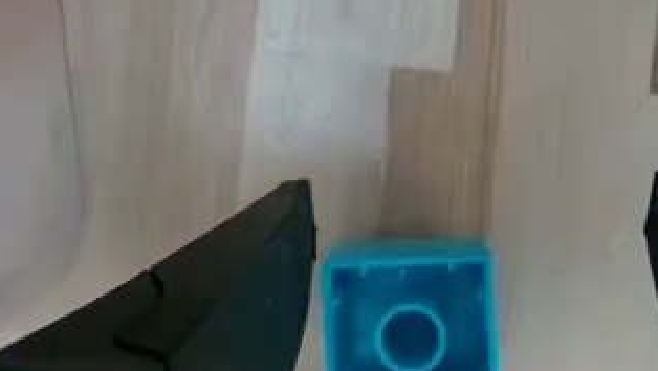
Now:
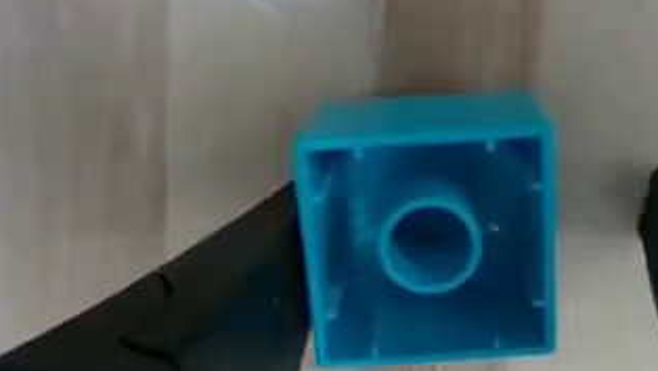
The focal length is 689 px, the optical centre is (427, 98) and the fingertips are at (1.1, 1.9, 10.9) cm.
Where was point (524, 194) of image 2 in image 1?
[474, 303]
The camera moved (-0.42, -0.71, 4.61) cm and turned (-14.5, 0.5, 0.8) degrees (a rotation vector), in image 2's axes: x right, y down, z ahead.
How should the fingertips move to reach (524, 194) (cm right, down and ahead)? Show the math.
Same point in image 1: (474, 303)
Lens distortion: small
Without the rotation = (474, 303) rotated by (14.5, -0.5, -0.8) degrees = (468, 122)
Parallax in y = 122 − 194 = -72 px
Pixels from centre = 122 − 98 = 24 px
Depth = (focal length × move down − pixels from centre × move ahead) ÷ parallax = (689 × (-0.71) − 24 × 4.61) ÷ (-72) = (-489.19 − 110.64) ÷ (-72) = -599.83 ÷ (-72) = 8.3 cm
Right of the camera = (x − centre x) × depth ÷ focal length = (524 − 427) × 8.3 ÷ 689 = 1.2 cm
Down from the camera = (y − centre y) × depth ÷ focal length = (194 − 98) × 8.3 ÷ 689 = 1.2 cm
From the fingertips = (right, down, depth) − fingertips = (1.2, 1.2, 8.3) − (1.1, 1.9, 10.9) = (0.1, -0.7, -2.6) cm
Would the fingertips close on that exact spot? maybe
